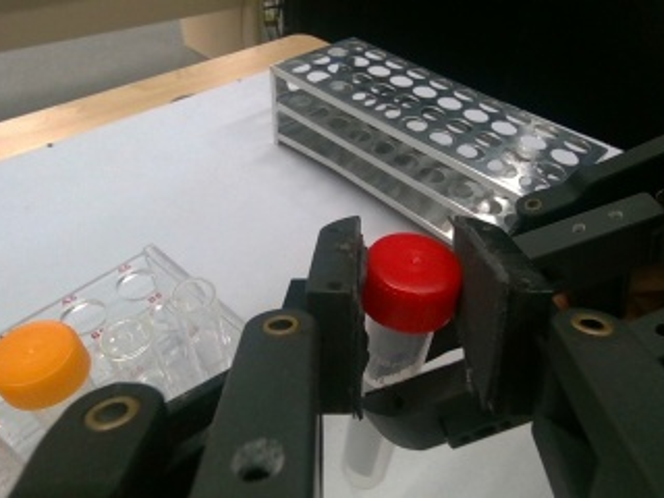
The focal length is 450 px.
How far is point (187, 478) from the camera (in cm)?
6.4
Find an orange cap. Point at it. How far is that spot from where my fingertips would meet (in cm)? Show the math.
Where the fingertips would meet: at (401, 257), depth ≈ 11.2 cm
Orange cap: at (38, 364), depth ≈ 11.2 cm
Ahead = object depth − fingertip depth = 11.2 − 11.2 = 0.0 cm
Right of the fingertips ≈ -9.0 cm
Down from the fingertips ≈ 2.7 cm
Total distance = √(ahead² + right² + down²) = √(0.0² + (-9.0)² + 2.7²) = 9.4 cm
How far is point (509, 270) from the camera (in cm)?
8.2
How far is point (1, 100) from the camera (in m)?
1.693
